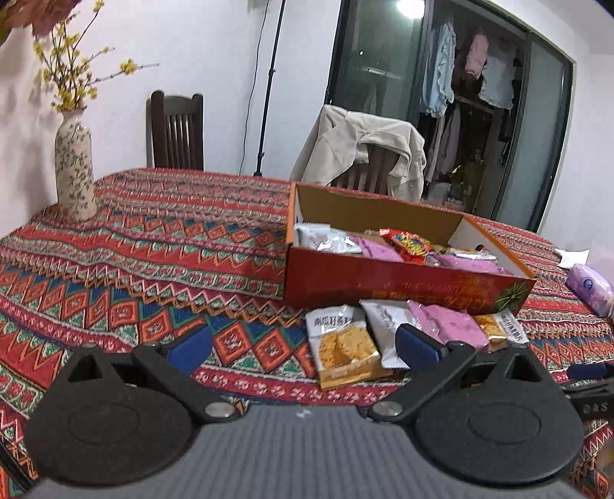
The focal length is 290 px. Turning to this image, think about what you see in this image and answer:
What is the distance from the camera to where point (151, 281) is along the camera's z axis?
286mm

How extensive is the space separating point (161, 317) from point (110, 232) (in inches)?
7.89

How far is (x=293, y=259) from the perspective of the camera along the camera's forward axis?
0.262 m

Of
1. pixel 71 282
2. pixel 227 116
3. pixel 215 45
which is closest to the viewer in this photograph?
pixel 71 282

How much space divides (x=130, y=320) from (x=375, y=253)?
10.94 inches

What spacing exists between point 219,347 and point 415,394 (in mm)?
195

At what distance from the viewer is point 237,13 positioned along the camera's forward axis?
1123 millimetres

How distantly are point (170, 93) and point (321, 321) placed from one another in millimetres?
953

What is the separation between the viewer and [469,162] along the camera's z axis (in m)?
3.386

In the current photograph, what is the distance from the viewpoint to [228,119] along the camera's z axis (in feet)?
4.644

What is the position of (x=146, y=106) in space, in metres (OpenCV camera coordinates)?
(-0.477, -0.453, 0.688)

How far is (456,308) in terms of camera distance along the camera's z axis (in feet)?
0.977

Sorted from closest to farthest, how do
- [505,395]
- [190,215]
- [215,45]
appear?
[505,395], [190,215], [215,45]

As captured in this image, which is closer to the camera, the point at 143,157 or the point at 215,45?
the point at 143,157

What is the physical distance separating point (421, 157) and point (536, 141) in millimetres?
1831

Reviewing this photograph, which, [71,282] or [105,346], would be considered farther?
[71,282]

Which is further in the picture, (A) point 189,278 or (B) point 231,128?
(B) point 231,128

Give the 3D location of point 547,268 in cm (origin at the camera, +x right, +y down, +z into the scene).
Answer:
(59.2, 3.1, 51.4)

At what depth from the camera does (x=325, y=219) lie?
480mm

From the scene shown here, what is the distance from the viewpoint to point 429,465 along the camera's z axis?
0.040m

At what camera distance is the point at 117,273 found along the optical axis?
0.270 metres

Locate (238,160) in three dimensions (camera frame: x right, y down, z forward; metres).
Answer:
(-0.414, -0.602, 1.721)

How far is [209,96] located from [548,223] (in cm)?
302.3
